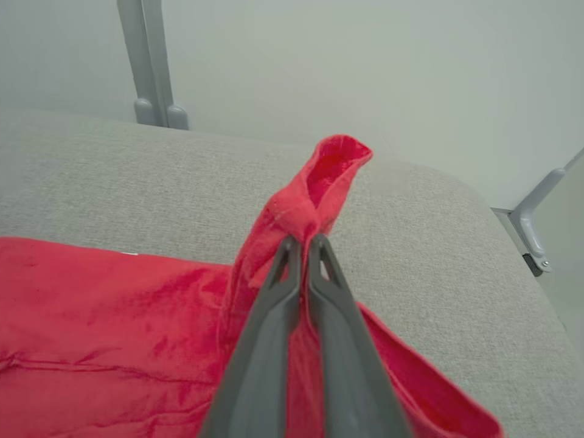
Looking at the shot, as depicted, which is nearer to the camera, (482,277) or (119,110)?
(482,277)

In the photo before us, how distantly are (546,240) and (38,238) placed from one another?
1.103 metres

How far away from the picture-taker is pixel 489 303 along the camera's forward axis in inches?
10.56

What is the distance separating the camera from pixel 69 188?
26.3cm

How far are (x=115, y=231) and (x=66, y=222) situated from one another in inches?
1.55

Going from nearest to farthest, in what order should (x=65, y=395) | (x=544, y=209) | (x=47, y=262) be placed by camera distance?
(x=65, y=395) < (x=47, y=262) < (x=544, y=209)

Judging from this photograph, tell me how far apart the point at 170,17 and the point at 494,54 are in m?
0.588

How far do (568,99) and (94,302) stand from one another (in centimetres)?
86.4

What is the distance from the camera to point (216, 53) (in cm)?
55.1

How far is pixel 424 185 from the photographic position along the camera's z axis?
374mm

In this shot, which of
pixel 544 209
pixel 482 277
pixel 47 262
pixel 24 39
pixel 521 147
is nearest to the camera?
pixel 47 262

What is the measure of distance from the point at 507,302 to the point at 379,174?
0.617 feet

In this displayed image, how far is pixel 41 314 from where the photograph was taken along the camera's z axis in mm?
179

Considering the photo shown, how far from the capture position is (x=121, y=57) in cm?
56.3

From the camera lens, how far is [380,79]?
1.910ft

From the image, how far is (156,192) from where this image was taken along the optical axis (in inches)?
10.95

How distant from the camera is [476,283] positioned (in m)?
0.280

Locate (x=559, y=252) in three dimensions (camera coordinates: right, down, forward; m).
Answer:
(0.759, 0.094, 0.826)

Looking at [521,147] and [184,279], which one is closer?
[184,279]

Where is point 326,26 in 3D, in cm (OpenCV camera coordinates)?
(6.1, -33.5, 51.6)

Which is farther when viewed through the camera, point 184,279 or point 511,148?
point 511,148

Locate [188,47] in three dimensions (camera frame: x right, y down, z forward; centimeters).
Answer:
(-18.8, -31.4, 54.3)

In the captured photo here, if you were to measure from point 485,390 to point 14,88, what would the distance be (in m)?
0.913
